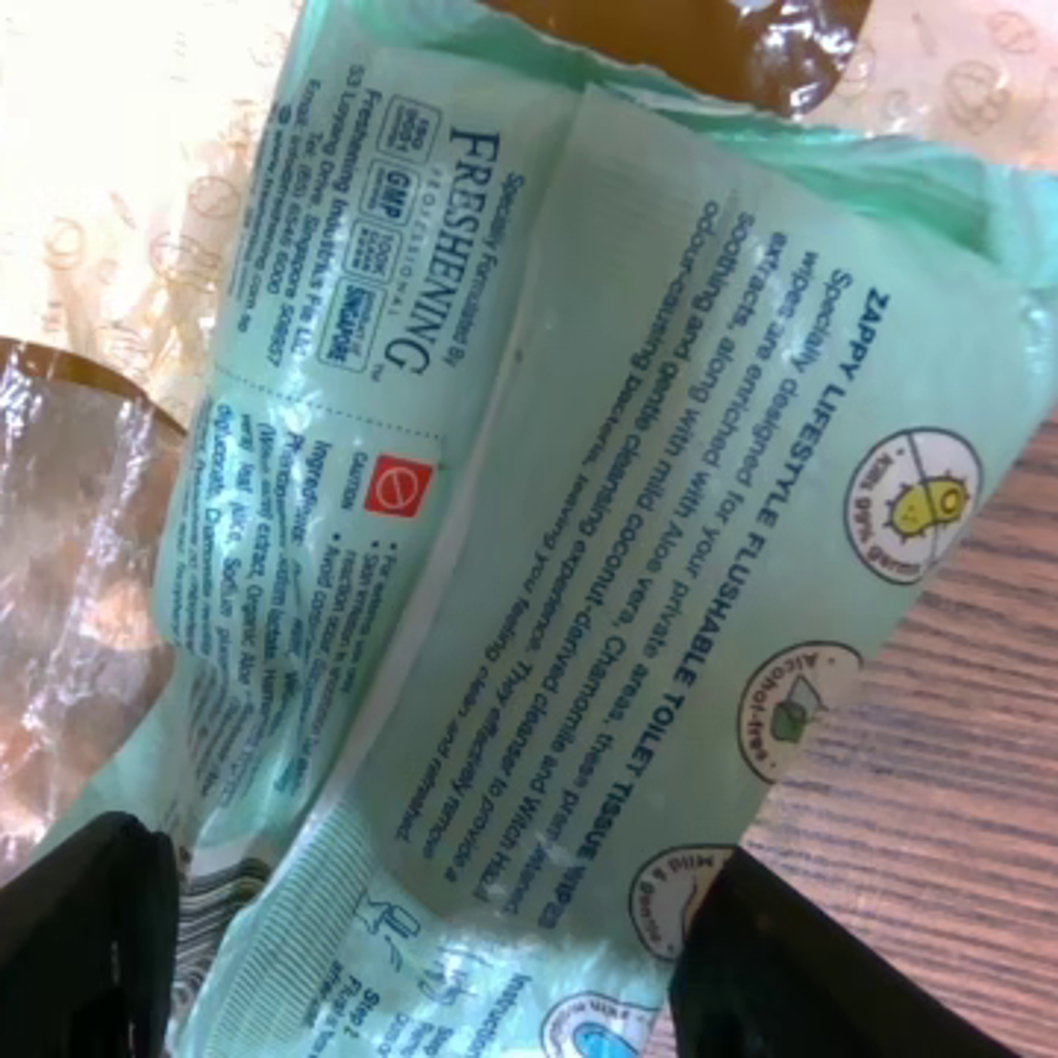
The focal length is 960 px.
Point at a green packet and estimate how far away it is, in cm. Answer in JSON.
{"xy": [656, 339], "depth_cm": 7.3}
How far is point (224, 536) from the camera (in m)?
0.086
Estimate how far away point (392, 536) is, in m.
0.082
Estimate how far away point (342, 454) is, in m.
0.080
